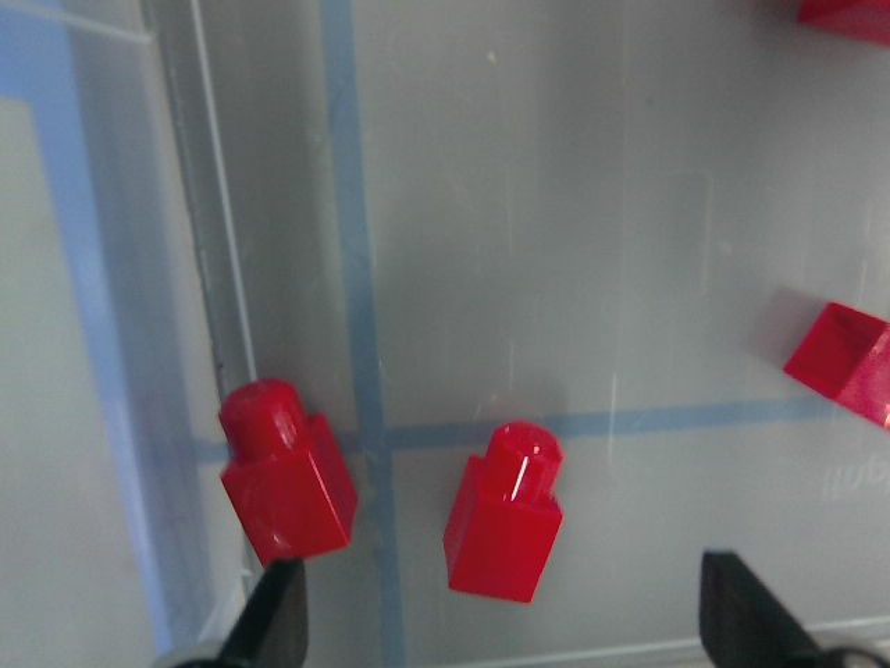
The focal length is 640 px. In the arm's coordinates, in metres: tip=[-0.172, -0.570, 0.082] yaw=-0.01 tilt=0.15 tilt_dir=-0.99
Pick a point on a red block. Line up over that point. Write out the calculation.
Red block: at (505, 521)
Where the gripper would land: (463, 434)
Offset right in the picture ~ 0.010 m
Offset up in the picture ~ -0.016 m
Picture right, in the arm's axes = (cos(yaw), sin(yaw)) = (cos(-0.01), sin(-0.01)) = (1.000, -0.010)
Picture up, in the arm's axes = (-sin(yaw), cos(yaw)) = (0.010, 1.000)
Move = offset right * picture right + offset up * picture up = 0.010 * (1.000, -0.010) + (-0.016) * (0.010, 1.000) = (0.010, -0.016) m
Target = tip + move = (-0.172, -0.570) + (0.010, -0.016) = (-0.162, -0.586) m
Length of the move = sqrt(0.010**2 + (-0.016)**2) = 0.019 m
Lined up already (within 0.02 m)? 0.019 < 0.02, so yes
